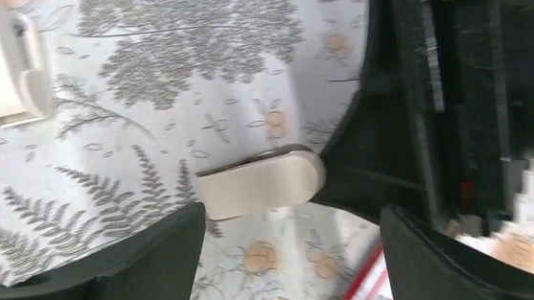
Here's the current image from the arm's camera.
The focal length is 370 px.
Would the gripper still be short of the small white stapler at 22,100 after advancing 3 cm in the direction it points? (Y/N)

Y

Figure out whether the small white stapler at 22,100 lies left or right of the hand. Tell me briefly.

To line up with the small white stapler at 22,100, the gripper must shift left.

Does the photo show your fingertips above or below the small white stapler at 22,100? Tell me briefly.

The fingertips appear below the small white stapler at 22,100 in the photo.

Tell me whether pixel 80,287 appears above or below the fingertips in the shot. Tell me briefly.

In the shot, pixel 80,287 is below the fingertips.

